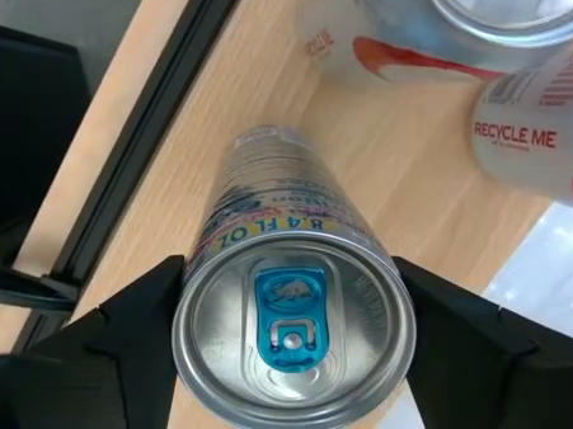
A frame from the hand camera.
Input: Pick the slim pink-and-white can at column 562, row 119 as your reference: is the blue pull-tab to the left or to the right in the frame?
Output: left
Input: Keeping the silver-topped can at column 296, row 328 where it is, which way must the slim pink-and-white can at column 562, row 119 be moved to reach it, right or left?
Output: left
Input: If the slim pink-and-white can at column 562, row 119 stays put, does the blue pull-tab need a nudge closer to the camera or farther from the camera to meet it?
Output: farther
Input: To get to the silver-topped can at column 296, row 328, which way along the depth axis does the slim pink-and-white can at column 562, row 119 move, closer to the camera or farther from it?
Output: closer
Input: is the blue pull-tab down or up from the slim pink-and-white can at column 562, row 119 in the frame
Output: down
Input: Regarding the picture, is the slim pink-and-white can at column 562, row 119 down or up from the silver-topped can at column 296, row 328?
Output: up
